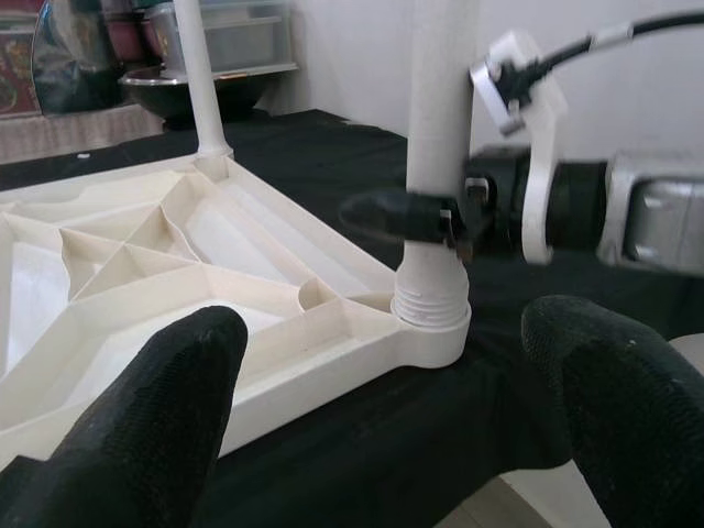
By my estimate, the surface at (436, 402) is 0.283 metres from the camera.
By my estimate, the surface at (330, 311) is 0.298 metres from the camera.
By my estimate, the surface at (427, 209) is 0.244 metres from the camera.
By my estimate, the surface at (173, 420) is 0.069 metres from the camera.
By my estimate, the surface at (397, 371) is 0.299 metres from the camera.
By my estimate, the surface at (173, 486) is 0.065 metres from the camera.
In camera coordinates, the surface at (196, 435) has a depth of 0.073 metres.
